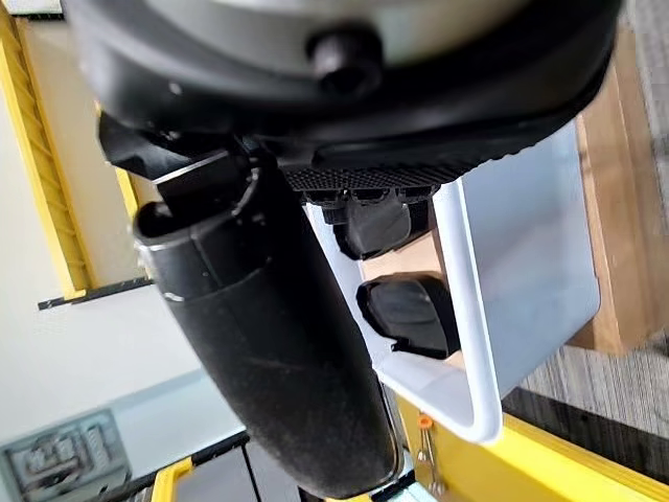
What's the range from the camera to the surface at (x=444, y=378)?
~47.4 cm

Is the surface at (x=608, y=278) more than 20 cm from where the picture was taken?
Yes

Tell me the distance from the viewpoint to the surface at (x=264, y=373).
~6.5 cm

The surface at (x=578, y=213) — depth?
~38.5 cm

